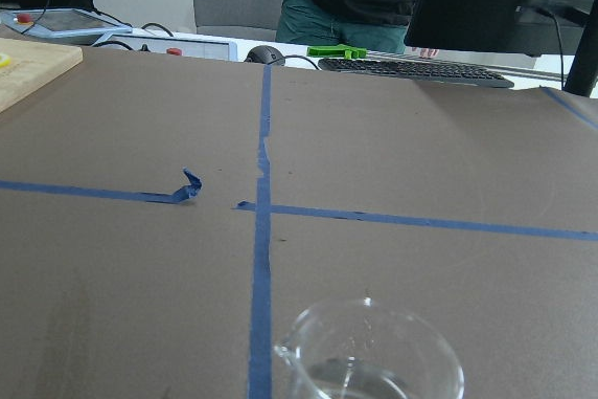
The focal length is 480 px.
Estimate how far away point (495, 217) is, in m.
0.352
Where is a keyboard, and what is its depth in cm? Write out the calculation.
Position in the image: (441, 71)
Endpoints: (320, 60), (504, 77)
Size in pixels = sqrt((504 - 320)^2 + (77 - 60)^2) = 185 px
Physical size: about 44.3 cm
Depth = focal length * physical size / size in pixels = 480 * 44.3 / 185 = 114.9 cm
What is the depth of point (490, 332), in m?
0.242
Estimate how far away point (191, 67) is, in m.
0.637
